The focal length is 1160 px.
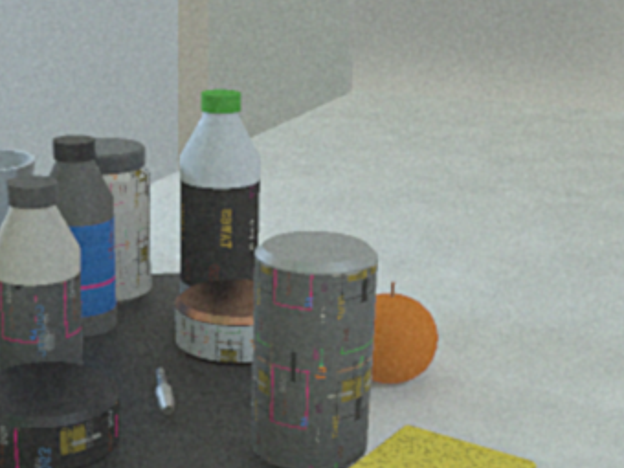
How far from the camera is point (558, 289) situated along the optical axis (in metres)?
0.96

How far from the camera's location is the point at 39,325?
0.68 metres

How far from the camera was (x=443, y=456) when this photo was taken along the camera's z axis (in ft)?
1.95

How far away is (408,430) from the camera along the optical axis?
2.038ft

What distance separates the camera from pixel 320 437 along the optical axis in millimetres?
625

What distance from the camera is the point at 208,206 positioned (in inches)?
33.60

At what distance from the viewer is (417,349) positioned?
738 millimetres

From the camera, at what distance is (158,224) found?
3.598ft

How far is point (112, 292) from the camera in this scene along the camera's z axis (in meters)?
0.82
